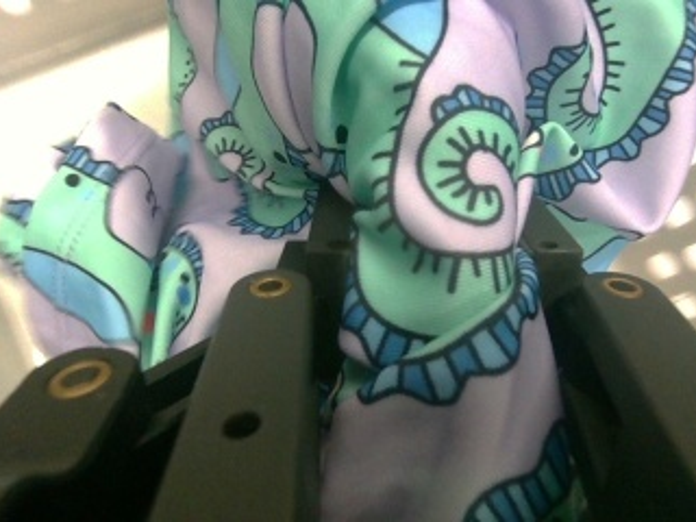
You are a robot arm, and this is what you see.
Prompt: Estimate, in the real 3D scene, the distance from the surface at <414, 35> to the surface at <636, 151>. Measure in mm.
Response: approx. 60 mm

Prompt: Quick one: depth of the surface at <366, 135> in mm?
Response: approx. 78 mm

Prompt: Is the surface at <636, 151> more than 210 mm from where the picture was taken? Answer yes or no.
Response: no

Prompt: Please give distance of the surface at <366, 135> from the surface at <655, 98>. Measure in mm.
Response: approx. 66 mm

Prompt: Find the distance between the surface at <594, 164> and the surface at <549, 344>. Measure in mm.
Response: approx. 51 mm

